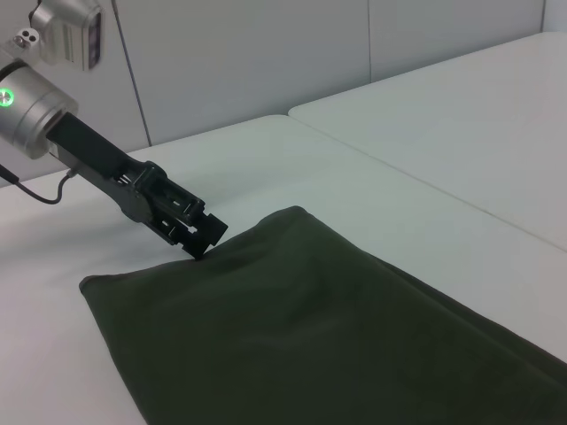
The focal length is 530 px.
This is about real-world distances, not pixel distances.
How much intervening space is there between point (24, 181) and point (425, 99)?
22.21 inches

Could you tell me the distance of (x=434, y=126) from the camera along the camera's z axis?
0.699 meters

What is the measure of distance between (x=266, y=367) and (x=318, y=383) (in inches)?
1.51

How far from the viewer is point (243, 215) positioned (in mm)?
549

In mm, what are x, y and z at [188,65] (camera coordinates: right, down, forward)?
(-138, -205, 742)

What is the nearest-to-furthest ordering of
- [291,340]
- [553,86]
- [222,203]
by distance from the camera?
[291,340] < [222,203] < [553,86]

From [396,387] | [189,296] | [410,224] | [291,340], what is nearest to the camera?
[396,387]

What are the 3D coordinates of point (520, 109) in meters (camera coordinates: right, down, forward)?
(0.305, -0.138, 0.713)

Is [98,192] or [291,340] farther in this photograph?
[98,192]

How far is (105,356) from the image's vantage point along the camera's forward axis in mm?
387

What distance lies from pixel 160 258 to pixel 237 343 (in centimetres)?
15.3

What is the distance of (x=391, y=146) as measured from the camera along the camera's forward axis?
0.658m

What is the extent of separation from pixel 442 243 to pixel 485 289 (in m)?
0.070

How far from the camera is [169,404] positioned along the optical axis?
338mm

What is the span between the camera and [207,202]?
23.06 inches

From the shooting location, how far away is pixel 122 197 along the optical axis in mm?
464

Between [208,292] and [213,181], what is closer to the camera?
[208,292]

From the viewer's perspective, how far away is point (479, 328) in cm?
36.6

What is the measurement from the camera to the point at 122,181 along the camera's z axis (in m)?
0.459

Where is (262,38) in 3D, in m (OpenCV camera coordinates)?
(-0.038, -0.254, 0.780)

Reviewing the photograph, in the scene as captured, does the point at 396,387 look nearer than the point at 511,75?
Yes

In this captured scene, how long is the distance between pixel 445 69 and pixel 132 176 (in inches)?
25.15

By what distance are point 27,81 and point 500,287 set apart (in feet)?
1.339
